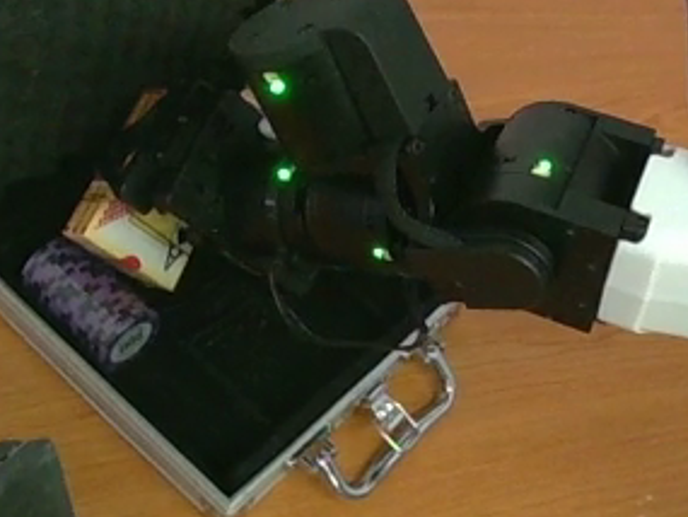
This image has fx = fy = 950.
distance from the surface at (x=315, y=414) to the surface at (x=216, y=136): 162 mm.
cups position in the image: Not in the image.
